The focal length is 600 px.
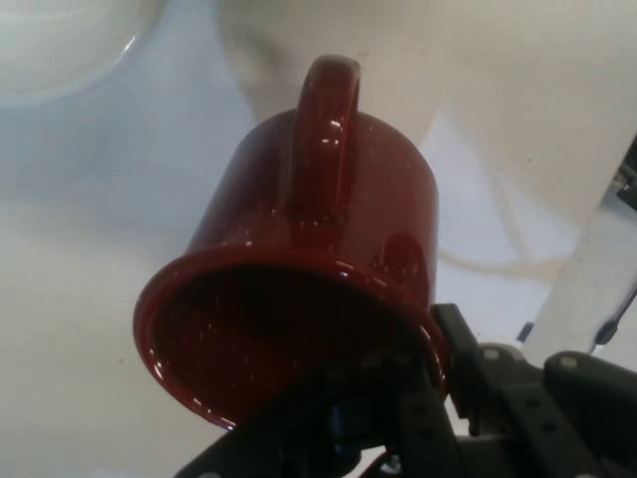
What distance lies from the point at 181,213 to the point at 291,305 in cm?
10.3

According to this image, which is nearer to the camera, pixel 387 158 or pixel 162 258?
pixel 387 158

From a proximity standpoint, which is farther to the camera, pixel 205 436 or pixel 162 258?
pixel 205 436

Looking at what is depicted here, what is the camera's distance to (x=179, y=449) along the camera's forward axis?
1.231ft

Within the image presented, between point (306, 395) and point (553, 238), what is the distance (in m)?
0.206

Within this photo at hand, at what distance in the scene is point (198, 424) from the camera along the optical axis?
1.203ft

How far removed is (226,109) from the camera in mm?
270

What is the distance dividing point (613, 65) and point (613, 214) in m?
0.933

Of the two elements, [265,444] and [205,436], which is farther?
[205,436]

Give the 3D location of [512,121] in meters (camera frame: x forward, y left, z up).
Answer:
(0.266, -0.085, 0.051)

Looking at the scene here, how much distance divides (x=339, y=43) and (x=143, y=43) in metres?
0.082

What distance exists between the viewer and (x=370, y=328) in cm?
20.8

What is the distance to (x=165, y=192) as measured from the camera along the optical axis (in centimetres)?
29.1

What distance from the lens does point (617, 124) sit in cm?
26.5

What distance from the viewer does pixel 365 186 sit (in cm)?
15.9

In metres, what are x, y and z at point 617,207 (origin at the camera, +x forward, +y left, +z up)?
(1.083, -0.531, 0.055)

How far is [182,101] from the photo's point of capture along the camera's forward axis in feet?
0.882
